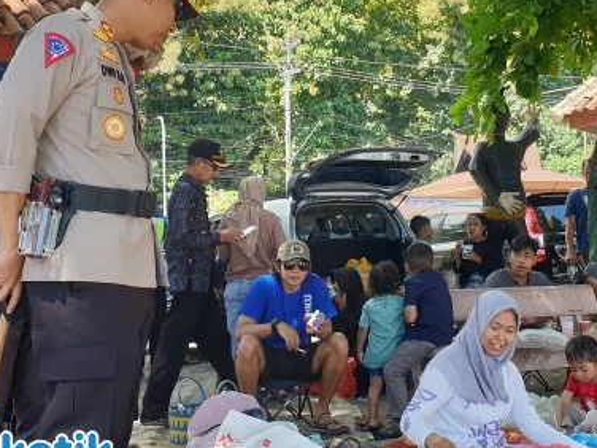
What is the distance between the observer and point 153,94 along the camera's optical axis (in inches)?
1229

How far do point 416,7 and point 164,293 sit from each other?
24.7 m

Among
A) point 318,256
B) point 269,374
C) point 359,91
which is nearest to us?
point 269,374

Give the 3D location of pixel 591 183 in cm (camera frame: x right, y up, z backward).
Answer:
(248, 34, -813)

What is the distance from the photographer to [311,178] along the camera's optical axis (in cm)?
978

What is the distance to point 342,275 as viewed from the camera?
855 cm

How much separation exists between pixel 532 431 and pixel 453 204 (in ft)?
44.7

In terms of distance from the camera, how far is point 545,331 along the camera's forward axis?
7.35 meters

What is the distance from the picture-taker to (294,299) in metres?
7.01

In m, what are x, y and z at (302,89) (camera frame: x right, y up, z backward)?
(0.13, 4.15, -30.21)

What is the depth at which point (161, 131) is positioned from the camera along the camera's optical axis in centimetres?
3133

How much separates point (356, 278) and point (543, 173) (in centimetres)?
1381

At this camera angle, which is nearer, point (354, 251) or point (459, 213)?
point (354, 251)

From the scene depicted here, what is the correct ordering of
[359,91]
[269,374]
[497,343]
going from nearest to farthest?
1. [497,343]
2. [269,374]
3. [359,91]

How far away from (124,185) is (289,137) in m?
26.6

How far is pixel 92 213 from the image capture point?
3109 millimetres

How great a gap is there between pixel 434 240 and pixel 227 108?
17.6m

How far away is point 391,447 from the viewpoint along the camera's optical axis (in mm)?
5869

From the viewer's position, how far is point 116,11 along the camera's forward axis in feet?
10.9

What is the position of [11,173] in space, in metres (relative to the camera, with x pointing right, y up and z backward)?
(-0.85, 0.15, -2.97)

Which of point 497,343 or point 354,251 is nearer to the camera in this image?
point 497,343

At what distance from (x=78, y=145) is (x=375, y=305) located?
4474 mm

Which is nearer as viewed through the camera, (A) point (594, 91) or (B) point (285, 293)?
(B) point (285, 293)
